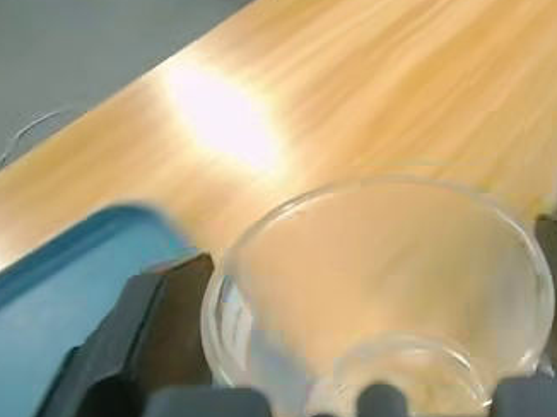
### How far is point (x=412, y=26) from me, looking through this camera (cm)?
41.6 cm.

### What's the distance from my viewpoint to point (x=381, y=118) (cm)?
36.7 cm.

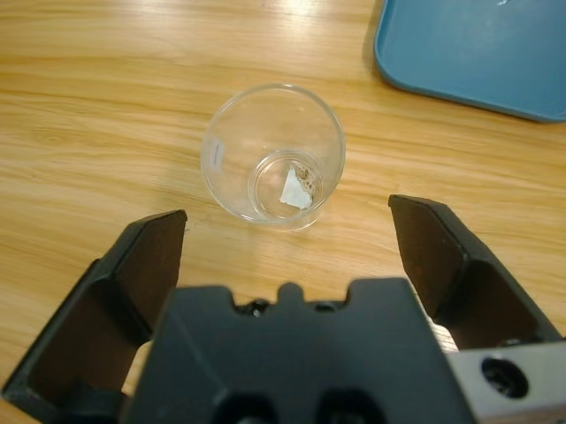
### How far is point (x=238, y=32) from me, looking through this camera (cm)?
23.0 cm.

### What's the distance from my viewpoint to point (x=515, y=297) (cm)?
6.4 cm.

